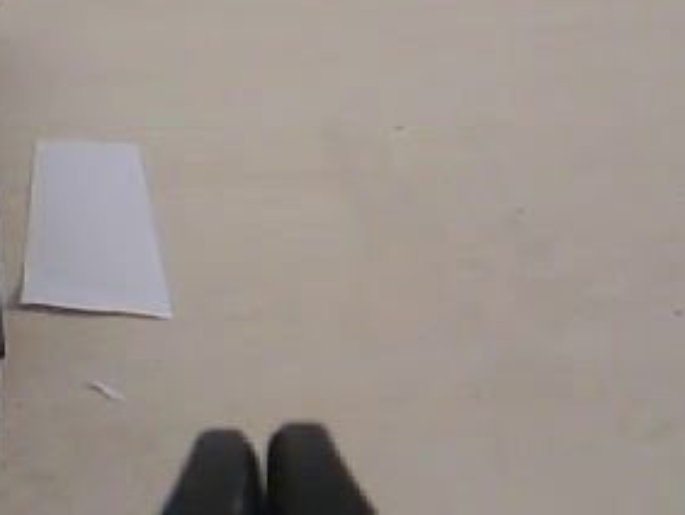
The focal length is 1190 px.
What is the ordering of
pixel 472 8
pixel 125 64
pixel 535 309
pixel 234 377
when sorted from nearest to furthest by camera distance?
pixel 234 377, pixel 535 309, pixel 125 64, pixel 472 8

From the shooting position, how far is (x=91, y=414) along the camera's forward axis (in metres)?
0.36

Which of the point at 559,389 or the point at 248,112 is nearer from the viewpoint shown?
the point at 559,389

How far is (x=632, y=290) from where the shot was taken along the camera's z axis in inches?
17.14

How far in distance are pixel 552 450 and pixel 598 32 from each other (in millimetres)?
288

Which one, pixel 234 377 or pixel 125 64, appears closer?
pixel 234 377

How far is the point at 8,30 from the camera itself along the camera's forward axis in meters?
0.56

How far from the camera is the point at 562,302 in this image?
42.7 centimetres

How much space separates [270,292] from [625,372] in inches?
4.74

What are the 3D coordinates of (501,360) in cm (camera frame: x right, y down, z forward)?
(5.2, 3.4, 40.1)

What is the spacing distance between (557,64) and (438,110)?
7.5cm

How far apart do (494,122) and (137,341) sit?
20.3cm

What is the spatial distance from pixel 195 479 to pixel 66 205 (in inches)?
14.04

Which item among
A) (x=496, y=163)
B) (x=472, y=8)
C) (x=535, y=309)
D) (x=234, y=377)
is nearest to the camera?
(x=234, y=377)

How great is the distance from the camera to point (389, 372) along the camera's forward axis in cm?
39.1

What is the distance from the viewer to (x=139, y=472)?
0.35m

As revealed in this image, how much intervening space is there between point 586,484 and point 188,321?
0.14m

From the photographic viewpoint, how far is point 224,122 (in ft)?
1.65

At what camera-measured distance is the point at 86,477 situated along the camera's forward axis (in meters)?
0.35

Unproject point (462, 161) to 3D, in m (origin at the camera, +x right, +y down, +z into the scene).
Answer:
(0.049, -0.040, 0.494)

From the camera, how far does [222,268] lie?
42.5 centimetres

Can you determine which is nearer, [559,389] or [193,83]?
[559,389]

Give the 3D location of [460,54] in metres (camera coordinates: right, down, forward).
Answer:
(0.056, -0.096, 0.567)
